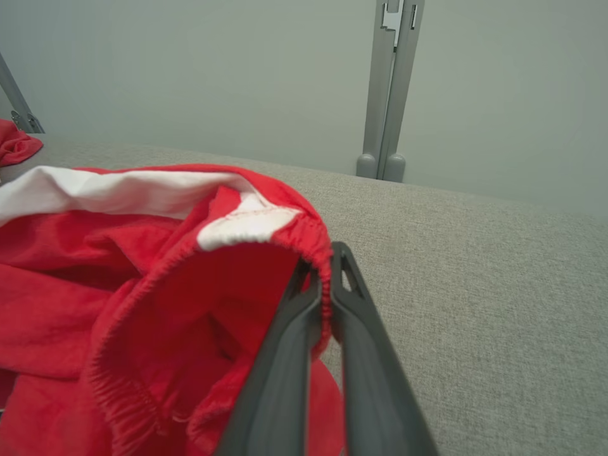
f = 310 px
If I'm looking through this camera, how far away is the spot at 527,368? About 17.4cm from the camera.
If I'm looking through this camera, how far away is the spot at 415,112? About 56.0cm from the camera.
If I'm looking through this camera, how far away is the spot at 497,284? About 22.1cm from the camera.
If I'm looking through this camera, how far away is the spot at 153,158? About 37.8cm from the camera.
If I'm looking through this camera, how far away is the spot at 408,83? About 53.2cm from the camera.
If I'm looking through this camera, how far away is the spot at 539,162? About 54.5cm from the camera.
